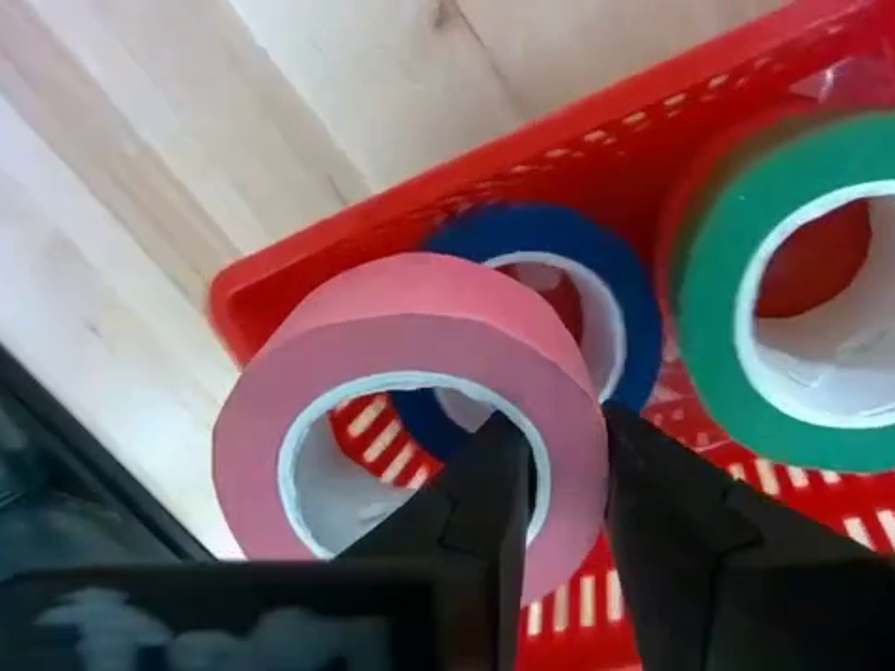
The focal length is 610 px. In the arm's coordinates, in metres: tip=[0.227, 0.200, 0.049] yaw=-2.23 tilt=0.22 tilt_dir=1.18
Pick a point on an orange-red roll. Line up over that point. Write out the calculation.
Orange-red roll: at (800, 261)
Spot straight below the gripper: (578, 435)
Gap right in the image ≈ 0.046 m
Gap up in the image ≈ 0.016 m
Image right, in the arm's axes = (cos(yaw), sin(yaw)) = (cos(-2.23), sin(-2.23)) = (-0.612, -0.790)
Image up, in the arm's axes = (-sin(yaw), cos(yaw)) = (0.790, -0.612)
Move = gap right * image right + gap up * image up = 0.046 * (-0.612, -0.790) + 0.016 * (0.790, -0.612) = (-0.016, -0.046) m
Goal = tip + move = (0.227, 0.200) + (-0.016, -0.046) = (0.211, 0.154) m
Distance to move = sqrt((-0.016)^2 + (-0.046)^2) = 0.049 m
Lined up to begin with (within 0.02 m)? 0.049 >= 0.02, so no
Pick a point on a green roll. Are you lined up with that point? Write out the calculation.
Green roll: at (875, 280)
Spot straight below the gripper: (578, 435)
Gap right in the image ≈ 0.061 m
Gap up in the image ≈ 0.014 m
Image right, in the arm's axes = (cos(yaw), sin(yaw)) = (cos(-2.23), sin(-2.23)) = (-0.612, -0.790)
Image up, in the arm's axes = (-sin(yaw), cos(yaw)) = (0.790, -0.612)
Move = gap right * image right + gap up * image up = 0.061 * (-0.612, -0.790) + 0.014 * (0.790, -0.612) = (-0.026, -0.057) m
Goal = tip + move = (0.227, 0.200) + (-0.026, -0.057) = (0.201, 0.143) m
Distance to move = sqrt((-0.026)^2 + (-0.057)^2) = 0.063 m
Lined up (within 0.02 m)? 0.063 >= 0.02, so no
